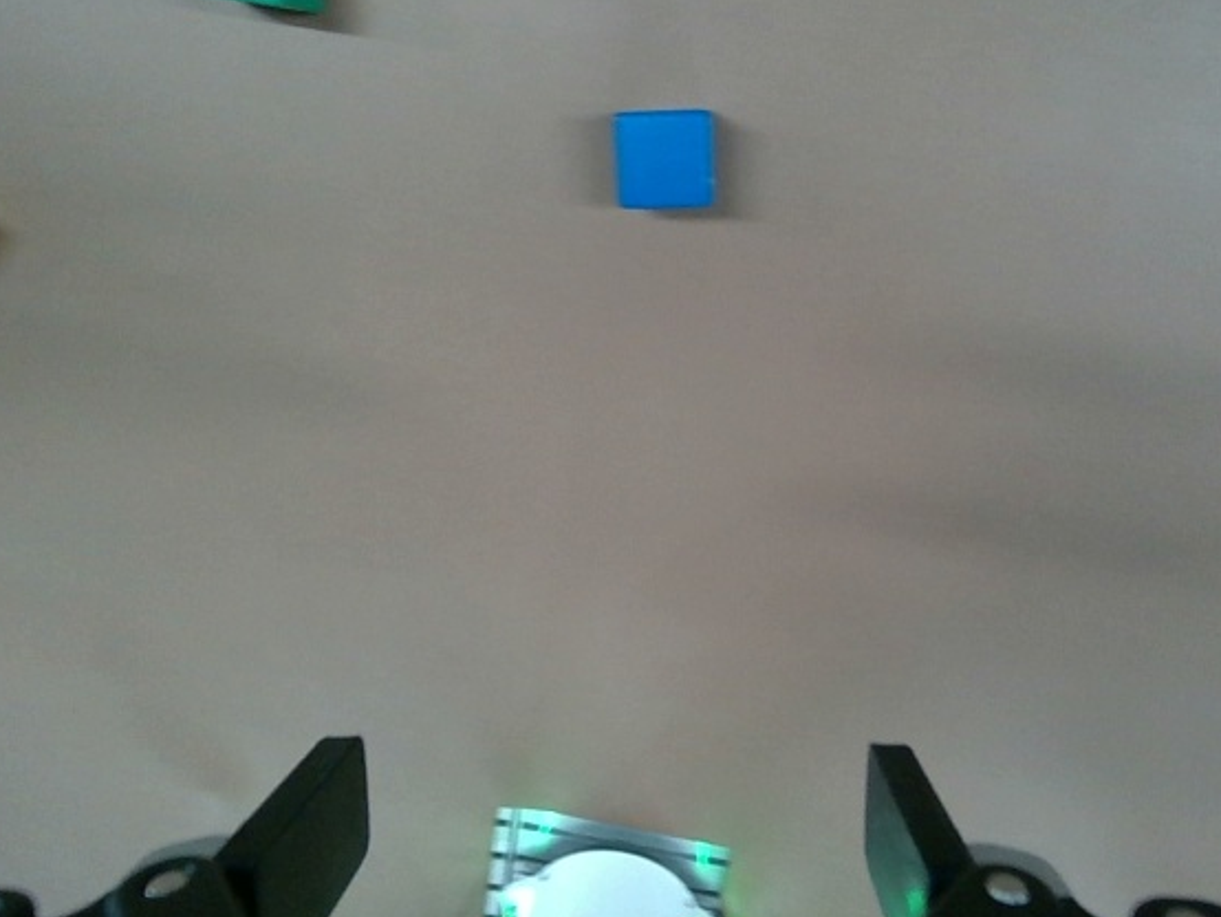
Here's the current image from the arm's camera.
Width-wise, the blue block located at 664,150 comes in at five centimetres.
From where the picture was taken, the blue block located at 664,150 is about forty-five centimetres away.
